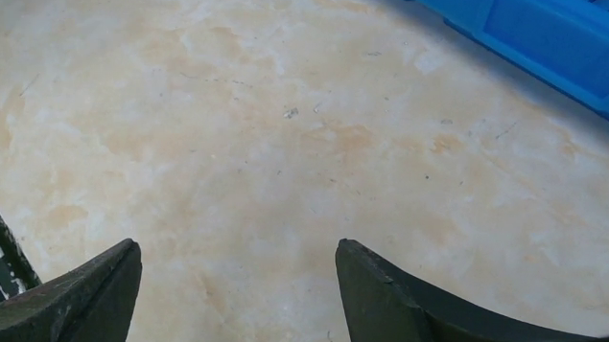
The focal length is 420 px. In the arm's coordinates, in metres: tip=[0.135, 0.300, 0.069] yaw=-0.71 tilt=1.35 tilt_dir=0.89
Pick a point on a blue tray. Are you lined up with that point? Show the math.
Blue tray: pixel (512, 0)
Going straight down, the gripper lands at: (258, 288)
Gap right in the picture ~ 0.127 m
Gap up in the picture ~ 0.117 m
Picture right, in the arm's axes = (cos(yaw), sin(yaw)) = (cos(-0.71), sin(-0.71)) = (0.758, -0.652)
Picture up, in the arm's axes = (-sin(yaw), cos(yaw)) = (0.652, 0.758)
Move = gap right * picture right + gap up * picture up = 0.127 * (0.758, -0.652) + 0.117 * (0.652, 0.758) = (0.173, 0.006) m
New position = tip + move = (0.135, 0.300) + (0.173, 0.006) = (0.308, 0.306) m
Length of the move = sqrt(0.173**2 + 0.006**2) = 0.173 m
Lined up (within 0.02 m)? 0.173 >= 0.02, so no
